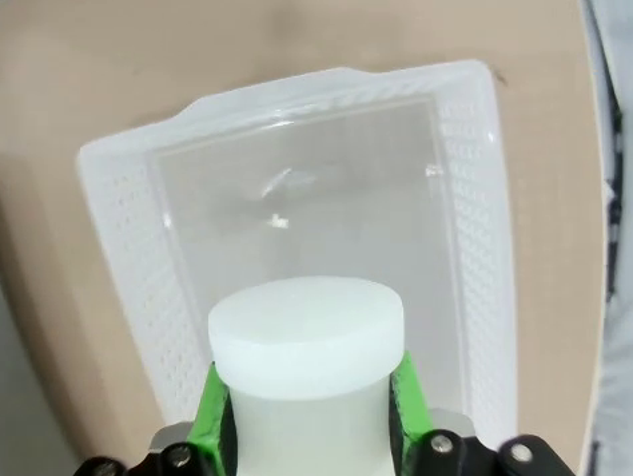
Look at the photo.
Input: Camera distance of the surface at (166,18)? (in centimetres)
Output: I'd estimate 27.9 centimetres.
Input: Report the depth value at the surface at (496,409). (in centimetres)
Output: 30.1 centimetres or so.
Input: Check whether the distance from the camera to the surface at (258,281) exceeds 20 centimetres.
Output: yes
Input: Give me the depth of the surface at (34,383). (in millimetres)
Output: Around 341 millimetres.
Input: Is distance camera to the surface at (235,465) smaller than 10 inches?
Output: yes
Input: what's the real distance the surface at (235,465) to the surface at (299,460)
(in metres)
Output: They're about 0.018 metres apart.
